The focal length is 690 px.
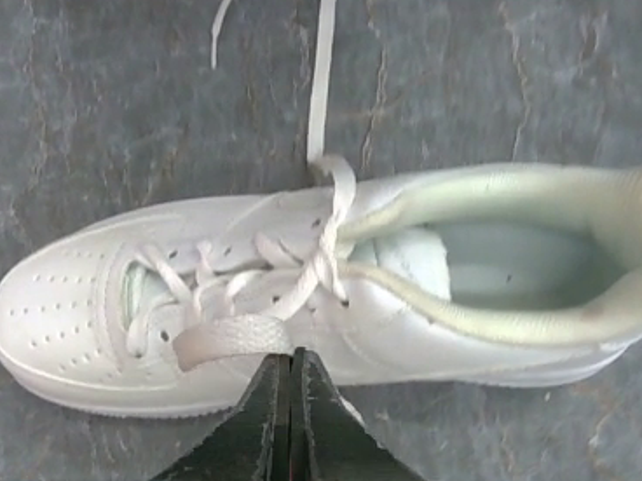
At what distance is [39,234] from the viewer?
0.353 meters

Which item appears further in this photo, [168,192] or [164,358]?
[168,192]

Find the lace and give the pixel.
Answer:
(232, 337)

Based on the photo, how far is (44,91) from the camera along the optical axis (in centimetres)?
37.6

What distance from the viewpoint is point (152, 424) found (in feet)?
1.046

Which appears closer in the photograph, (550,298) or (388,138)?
(550,298)

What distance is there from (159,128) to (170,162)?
0.069ft

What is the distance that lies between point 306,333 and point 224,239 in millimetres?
57

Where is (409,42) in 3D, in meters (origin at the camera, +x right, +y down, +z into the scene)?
(0.045, -0.102, 0.361)

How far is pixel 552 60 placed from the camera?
350 mm

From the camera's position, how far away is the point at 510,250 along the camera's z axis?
0.933ft

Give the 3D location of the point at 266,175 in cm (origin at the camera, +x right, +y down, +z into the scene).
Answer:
(-2.8, -3.3, 34.9)

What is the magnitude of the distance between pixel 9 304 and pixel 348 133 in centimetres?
17.9

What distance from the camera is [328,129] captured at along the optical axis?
0.352 metres

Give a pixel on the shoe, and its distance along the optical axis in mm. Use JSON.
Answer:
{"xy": [81, 325], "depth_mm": 271}

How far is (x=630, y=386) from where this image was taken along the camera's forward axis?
0.302 m

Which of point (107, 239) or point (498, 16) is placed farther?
point (498, 16)

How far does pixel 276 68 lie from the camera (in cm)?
36.5

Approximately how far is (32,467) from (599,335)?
0.261m
